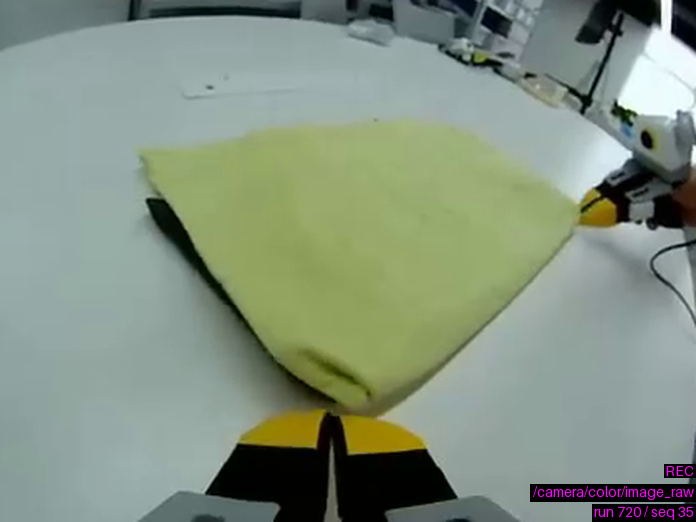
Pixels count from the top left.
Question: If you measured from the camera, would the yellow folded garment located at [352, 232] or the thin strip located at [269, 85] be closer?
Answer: yellow folded garment

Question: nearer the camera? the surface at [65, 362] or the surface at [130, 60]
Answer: surface at [65, 362]

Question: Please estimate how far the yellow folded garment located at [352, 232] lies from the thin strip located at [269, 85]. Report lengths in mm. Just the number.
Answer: 272

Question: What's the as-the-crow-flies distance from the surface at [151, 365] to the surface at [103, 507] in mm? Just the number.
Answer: 65

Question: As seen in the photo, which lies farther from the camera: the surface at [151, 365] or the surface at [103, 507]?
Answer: surface at [151, 365]

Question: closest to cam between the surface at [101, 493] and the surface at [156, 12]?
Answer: surface at [101, 493]

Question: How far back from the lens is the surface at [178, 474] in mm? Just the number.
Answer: 99

